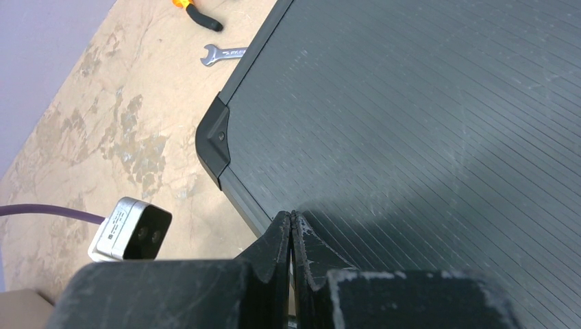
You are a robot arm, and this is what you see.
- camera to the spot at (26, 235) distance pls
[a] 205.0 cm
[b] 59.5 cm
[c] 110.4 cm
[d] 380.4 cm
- [b]
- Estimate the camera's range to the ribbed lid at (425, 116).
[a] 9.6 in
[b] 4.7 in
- [b]
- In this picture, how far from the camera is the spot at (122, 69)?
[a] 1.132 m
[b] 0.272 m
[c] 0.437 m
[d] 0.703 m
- [c]
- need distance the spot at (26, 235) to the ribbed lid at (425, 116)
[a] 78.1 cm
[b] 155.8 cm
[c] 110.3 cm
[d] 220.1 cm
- [a]
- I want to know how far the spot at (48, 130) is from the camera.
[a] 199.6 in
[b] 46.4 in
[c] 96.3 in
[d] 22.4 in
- [d]
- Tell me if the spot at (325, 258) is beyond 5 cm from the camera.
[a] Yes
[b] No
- [a]
